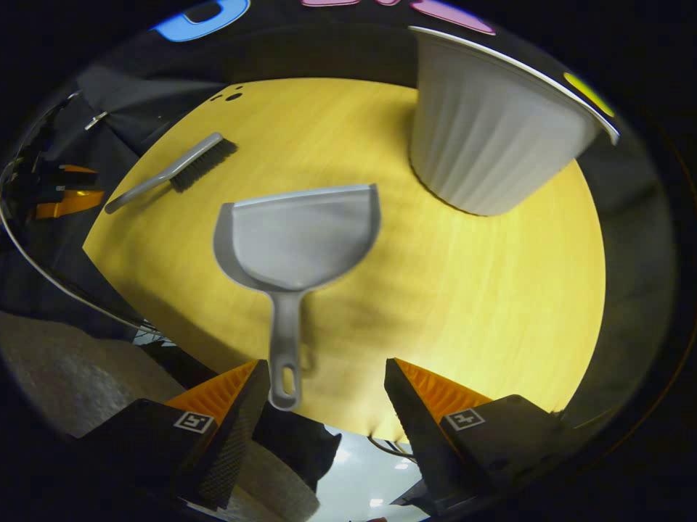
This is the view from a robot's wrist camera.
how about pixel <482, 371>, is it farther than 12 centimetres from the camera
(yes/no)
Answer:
yes
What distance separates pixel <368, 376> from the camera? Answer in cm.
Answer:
22.9
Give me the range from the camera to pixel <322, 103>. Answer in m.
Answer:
0.417
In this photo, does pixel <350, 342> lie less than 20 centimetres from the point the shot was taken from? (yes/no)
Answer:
no
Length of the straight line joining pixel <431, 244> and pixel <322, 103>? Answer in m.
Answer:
0.440
